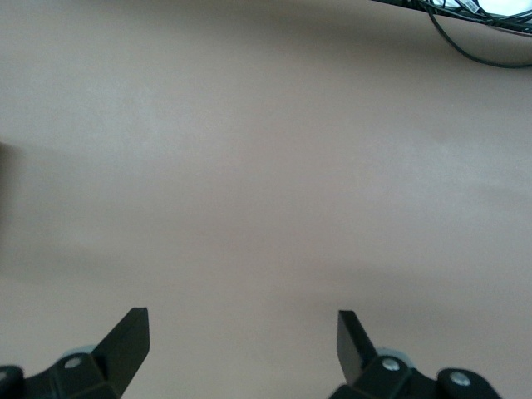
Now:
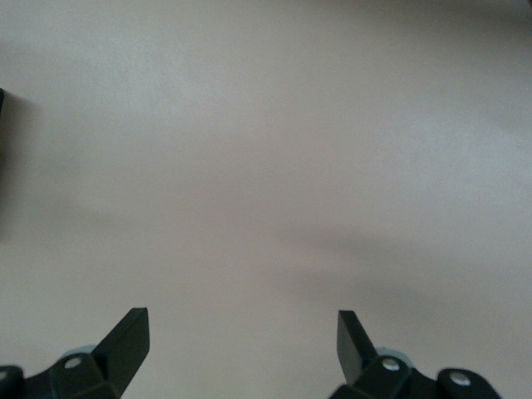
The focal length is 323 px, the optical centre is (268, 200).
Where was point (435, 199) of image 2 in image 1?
[386, 208]
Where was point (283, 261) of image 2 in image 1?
[254, 276]
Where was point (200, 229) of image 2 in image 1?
[175, 251]
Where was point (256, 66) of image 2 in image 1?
[216, 102]
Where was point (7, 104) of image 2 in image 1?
out of view
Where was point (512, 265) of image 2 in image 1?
[464, 263]
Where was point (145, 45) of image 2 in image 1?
[117, 91]
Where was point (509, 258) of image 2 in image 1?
[460, 257]
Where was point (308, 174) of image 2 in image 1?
[270, 193]
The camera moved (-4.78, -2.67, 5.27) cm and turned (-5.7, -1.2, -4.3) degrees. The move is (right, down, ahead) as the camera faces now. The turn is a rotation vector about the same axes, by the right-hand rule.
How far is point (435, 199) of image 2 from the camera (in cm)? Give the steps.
Same point in image 1: (386, 208)
Lens distortion: small
With the camera's turn undone = (386, 208) rotated by (5.7, 1.2, 4.3) degrees = (394, 185)
Shift in x = 394 − 435 = -41 px
Pixels from centre = 394 − 268 = 126 px
Depth = (focal length × move right − pixels from centre × move ahead) / shift = (323 × (-4.78) − 126 × 5.27) / (-41) = (-1543.94 − 664.02) / (-41) = -2207.96 / (-41) = 53.9 cm
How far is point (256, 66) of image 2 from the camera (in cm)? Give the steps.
Same point in image 1: (216, 102)
Lens distortion: small
With the camera's turn undone = (216, 102) rotated by (5.7, 1.2, 4.3) degrees = (230, 63)
Shift in x = 230 − 256 = -26 px
Pixels from centre = 230 − 268 = -38 px
Depth = (focal length × move right − pixels from centre × move ahead) / shift = (323 × (-4.78) − (-38) × 5.27) / (-26) = (-1543.94 − (-200.26)) / (-26) = -1343.68 / (-26) = 51.7 cm
